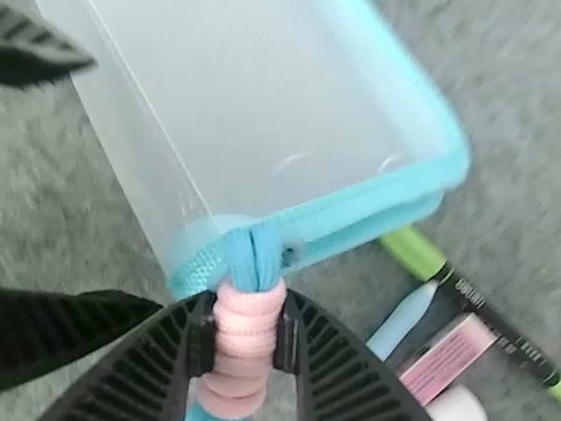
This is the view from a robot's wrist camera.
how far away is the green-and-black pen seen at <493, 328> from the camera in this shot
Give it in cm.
24.9 cm

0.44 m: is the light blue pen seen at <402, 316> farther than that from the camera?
no

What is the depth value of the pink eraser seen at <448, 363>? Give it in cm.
24.1 cm

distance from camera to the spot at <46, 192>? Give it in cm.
25.1 cm

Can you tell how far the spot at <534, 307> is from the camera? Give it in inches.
10.0 in

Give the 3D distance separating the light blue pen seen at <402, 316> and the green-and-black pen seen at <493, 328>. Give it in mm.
45 mm

